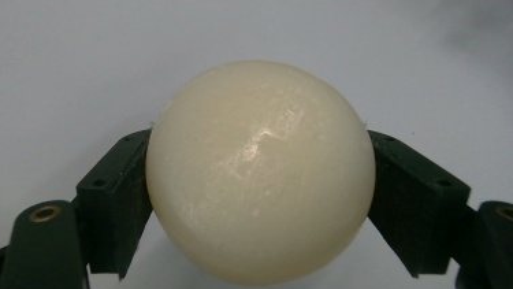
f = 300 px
Q: Before I do anything, I need to know how wide the cream egg-shaped ball is.
A: 59 millimeters.
